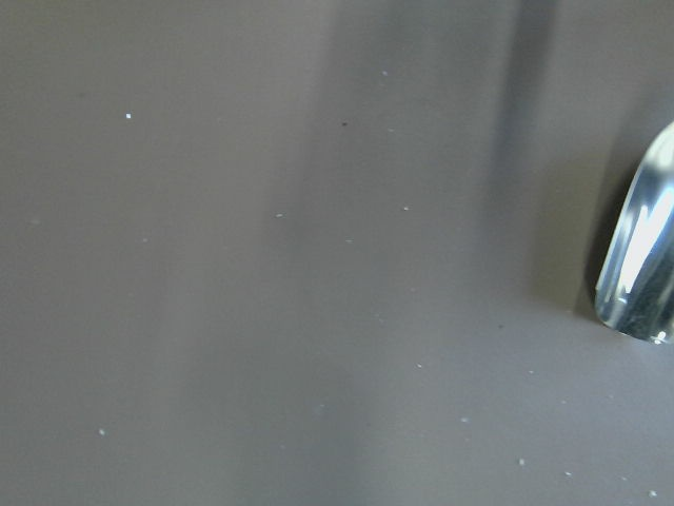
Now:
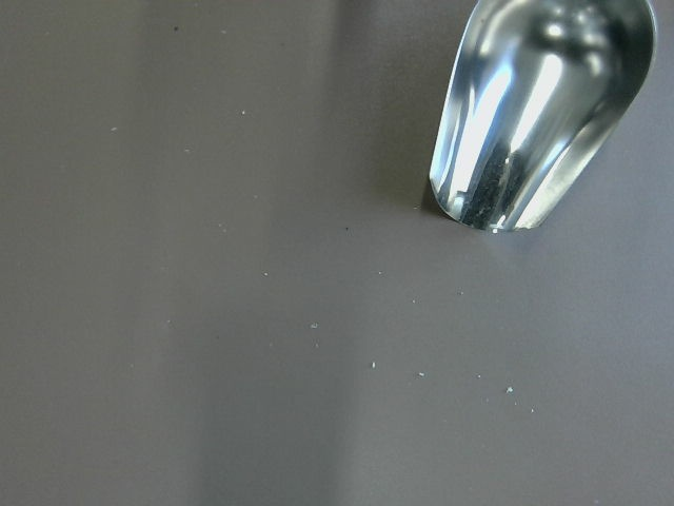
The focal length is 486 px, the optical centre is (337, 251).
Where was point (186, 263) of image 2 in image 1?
[343, 348]
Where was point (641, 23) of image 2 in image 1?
out of view
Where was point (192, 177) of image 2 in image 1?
[353, 266]
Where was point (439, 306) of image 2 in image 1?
[587, 408]
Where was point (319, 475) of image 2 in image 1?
out of view
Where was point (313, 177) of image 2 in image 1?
[470, 275]
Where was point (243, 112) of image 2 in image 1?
[406, 207]
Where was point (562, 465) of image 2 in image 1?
out of view
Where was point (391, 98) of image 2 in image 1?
[548, 205]
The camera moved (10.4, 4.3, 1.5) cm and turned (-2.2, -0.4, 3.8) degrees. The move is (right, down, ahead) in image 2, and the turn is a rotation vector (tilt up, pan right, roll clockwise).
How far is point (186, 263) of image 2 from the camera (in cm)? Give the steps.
Match in image 1: (343, 348)
Lens distortion: small
Corrected for the turn = (343, 348) rotated by (2.2, 0.4, -3.8) degrees = (352, 328)
Shift in x = 352 - 186 = 166 px
Pixels from centre = 352 - 337 = 15 px
Depth = (focal length * move right - pixels from centre * move ahead) / shift = (486 * 10.4 - 15 * 1.5) / 166 = (5054.4 - 22.5) / 166 = 5031.9 / 166 = 30.3 cm
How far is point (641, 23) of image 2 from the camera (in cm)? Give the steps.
Match in image 1: out of view, so can't triangulate
Depth: about 24.8 cm
